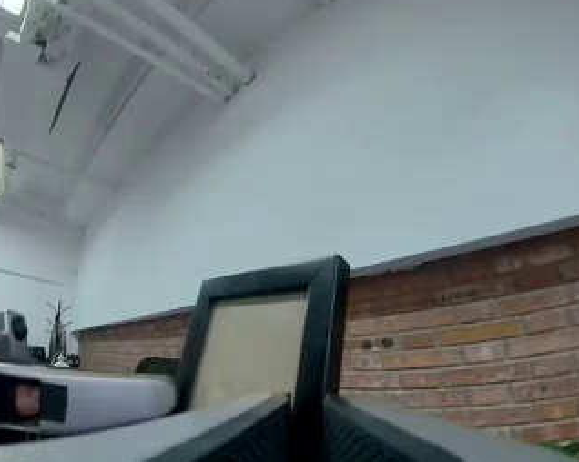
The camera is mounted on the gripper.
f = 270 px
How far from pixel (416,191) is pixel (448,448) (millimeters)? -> around 783 millimeters
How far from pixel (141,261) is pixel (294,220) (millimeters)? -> around 1448 millimeters
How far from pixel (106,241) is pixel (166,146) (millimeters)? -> around 1366 millimeters
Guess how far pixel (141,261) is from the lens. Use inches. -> around 75.6 inches
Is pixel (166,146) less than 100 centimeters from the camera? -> no
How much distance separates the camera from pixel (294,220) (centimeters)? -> around 102.8 centimeters
